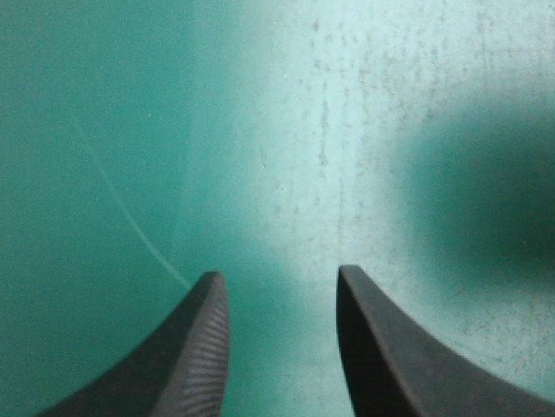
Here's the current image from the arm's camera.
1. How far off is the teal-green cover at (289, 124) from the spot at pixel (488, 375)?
around 0.177 meters
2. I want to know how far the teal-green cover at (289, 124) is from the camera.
around 0.232 meters
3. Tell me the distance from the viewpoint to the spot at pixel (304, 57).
around 0.236 meters
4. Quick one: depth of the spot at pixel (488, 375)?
around 0.071 meters
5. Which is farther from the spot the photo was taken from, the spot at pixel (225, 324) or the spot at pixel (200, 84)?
the spot at pixel (200, 84)
